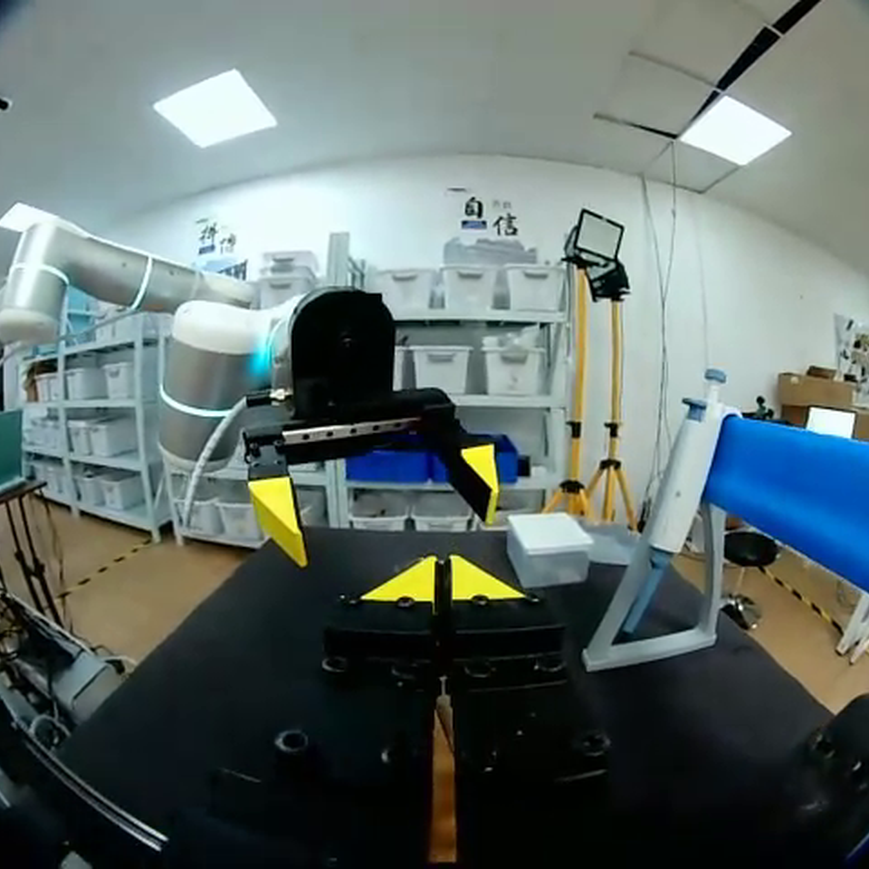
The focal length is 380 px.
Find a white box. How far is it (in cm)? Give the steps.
Location: (440, 366)
Opposite edges: (415, 370), (466, 370)
Span in the image = 466 - 415 = 51 px
Real span ≈ 24.5 cm
Depth = focal length · real span / span in the image = 380 · 24.5 / 51 = 182.5 cm
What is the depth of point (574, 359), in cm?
176.7
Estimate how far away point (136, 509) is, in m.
2.11
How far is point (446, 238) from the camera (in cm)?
224.4
